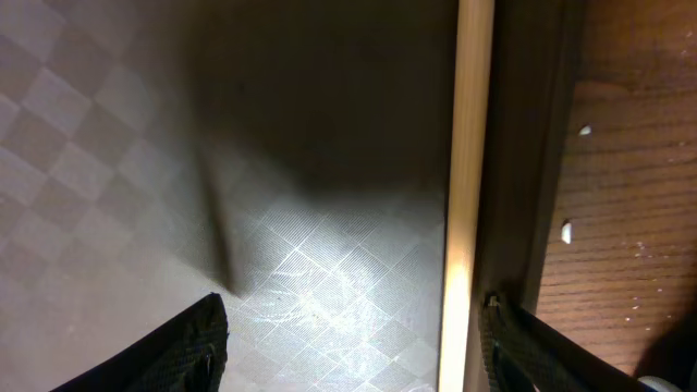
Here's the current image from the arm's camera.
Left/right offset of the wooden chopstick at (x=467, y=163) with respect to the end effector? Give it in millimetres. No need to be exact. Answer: Right 31 mm.
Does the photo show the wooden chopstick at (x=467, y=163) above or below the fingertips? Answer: Above.
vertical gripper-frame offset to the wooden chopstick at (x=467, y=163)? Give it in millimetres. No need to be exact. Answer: Up 41 mm.
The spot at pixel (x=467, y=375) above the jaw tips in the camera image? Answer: No.
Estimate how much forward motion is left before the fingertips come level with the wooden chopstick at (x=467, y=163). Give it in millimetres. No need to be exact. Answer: Approximately 13 mm.
